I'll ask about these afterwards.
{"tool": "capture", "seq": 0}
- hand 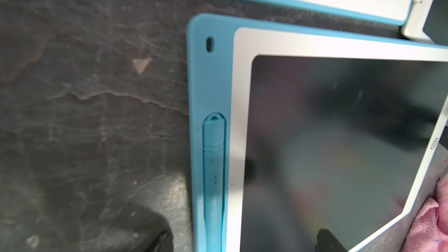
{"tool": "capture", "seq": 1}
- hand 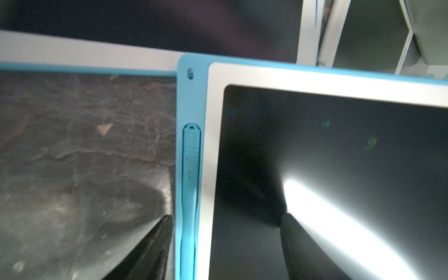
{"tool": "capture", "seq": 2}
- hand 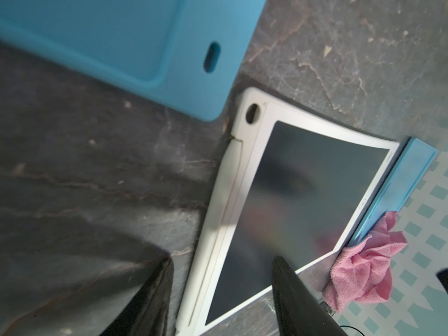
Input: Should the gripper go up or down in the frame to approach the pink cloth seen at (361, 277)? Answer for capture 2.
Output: Down.
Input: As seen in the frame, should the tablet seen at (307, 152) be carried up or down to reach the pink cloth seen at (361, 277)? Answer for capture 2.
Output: Down.
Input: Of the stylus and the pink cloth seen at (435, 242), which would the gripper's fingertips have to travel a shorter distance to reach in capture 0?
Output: The stylus.
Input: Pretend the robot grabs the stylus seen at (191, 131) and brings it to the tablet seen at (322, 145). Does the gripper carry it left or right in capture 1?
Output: Right.
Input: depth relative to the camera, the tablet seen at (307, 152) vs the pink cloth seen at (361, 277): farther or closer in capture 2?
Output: Closer.
